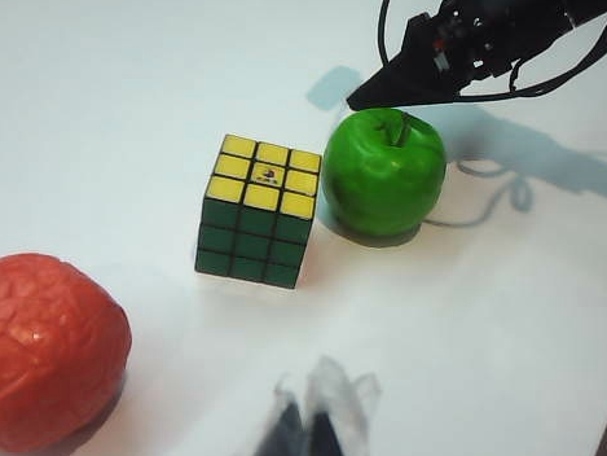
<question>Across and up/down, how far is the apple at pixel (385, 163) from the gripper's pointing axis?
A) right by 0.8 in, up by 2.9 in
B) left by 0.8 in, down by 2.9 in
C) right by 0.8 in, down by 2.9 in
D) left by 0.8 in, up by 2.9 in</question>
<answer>C</answer>
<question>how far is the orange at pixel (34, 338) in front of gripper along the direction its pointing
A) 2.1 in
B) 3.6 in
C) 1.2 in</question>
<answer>B</answer>
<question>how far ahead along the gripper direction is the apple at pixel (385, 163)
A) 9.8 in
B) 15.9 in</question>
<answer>A</answer>
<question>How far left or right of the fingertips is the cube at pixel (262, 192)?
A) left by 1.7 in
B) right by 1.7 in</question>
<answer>A</answer>
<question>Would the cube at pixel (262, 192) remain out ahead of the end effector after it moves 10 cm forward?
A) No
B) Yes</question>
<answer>B</answer>
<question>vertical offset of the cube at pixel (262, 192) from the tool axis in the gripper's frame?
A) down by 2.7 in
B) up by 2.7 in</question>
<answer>A</answer>
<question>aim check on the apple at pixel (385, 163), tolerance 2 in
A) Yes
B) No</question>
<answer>B</answer>
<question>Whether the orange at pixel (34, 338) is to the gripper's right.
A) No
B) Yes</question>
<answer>A</answer>
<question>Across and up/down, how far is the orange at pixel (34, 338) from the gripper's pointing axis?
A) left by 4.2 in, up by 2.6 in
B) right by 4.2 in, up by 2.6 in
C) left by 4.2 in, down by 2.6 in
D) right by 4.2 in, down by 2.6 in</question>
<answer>C</answer>
